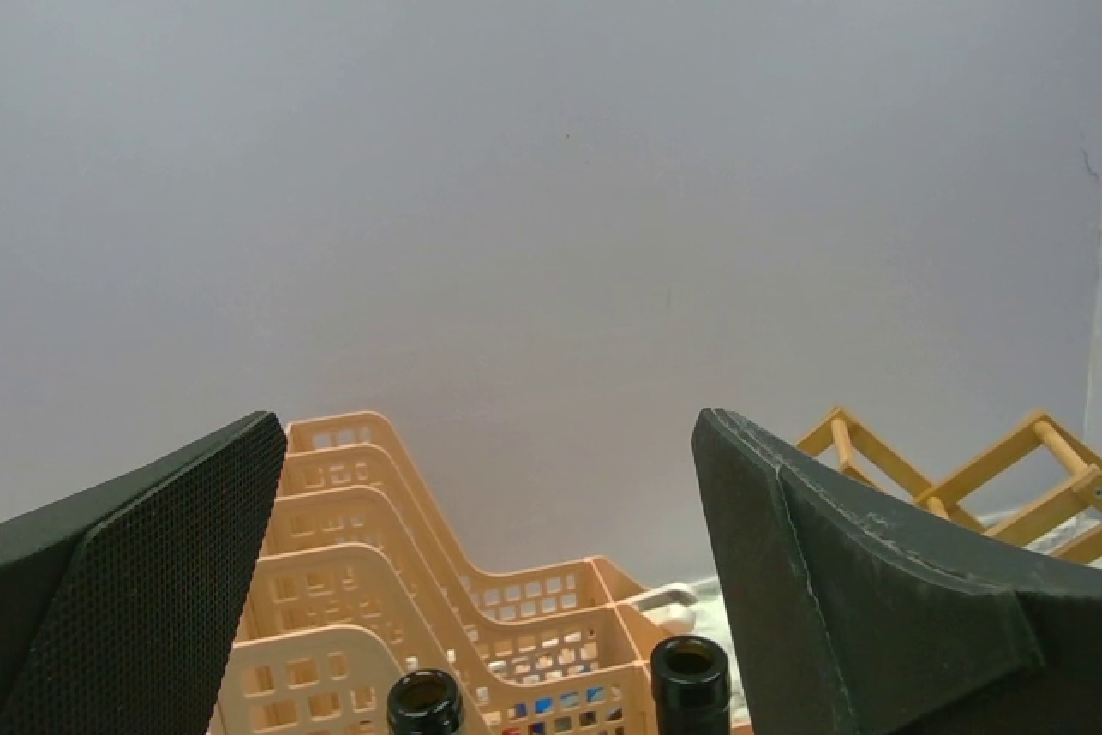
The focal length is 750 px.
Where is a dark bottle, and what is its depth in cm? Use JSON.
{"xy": [432, 684], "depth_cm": 27.6}
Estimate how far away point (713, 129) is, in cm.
71.0
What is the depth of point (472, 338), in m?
0.710
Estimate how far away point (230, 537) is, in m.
0.122
